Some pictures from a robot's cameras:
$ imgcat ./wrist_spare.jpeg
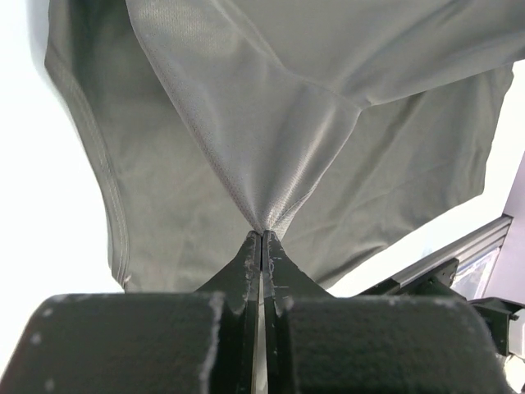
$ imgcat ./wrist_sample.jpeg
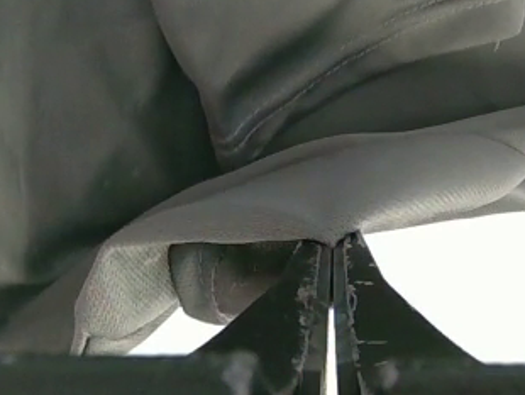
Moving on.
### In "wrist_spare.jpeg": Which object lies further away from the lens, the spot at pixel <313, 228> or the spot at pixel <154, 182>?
The spot at pixel <313, 228>

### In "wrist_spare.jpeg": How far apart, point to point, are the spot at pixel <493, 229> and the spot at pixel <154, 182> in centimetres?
72.5 cm

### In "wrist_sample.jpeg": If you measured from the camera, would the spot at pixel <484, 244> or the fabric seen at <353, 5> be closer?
The fabric seen at <353, 5>

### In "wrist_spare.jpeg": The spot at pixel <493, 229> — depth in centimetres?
67.9 cm

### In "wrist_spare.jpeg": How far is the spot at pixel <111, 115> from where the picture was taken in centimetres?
21.1 cm

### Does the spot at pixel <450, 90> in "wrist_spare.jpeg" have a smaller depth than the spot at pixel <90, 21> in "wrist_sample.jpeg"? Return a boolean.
False

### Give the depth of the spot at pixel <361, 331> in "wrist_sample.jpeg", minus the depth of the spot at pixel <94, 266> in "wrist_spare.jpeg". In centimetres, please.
-16.1 cm

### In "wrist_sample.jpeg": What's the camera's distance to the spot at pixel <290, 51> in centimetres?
21.4 cm

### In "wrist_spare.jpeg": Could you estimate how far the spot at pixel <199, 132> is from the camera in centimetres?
18.2 cm

